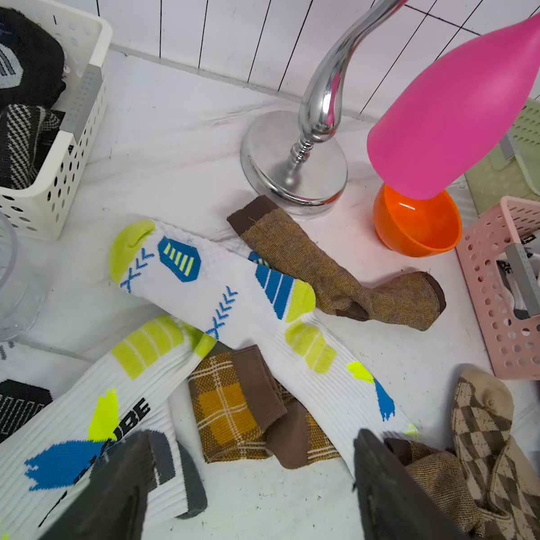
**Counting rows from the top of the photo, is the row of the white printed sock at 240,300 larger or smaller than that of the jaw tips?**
Smaller.

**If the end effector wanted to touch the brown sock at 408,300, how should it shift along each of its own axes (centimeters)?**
right by 18.8, down by 9.5 and forward by 22.9

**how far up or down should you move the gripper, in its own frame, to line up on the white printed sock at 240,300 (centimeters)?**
down by 6.7

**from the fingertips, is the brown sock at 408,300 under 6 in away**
No.

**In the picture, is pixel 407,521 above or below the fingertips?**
Below.

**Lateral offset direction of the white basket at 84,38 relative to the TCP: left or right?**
left

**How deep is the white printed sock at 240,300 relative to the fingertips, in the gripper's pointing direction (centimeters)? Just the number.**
18.4

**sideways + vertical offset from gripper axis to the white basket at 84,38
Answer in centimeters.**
left by 16.5 and up by 14.8

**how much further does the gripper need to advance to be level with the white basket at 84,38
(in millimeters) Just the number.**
325

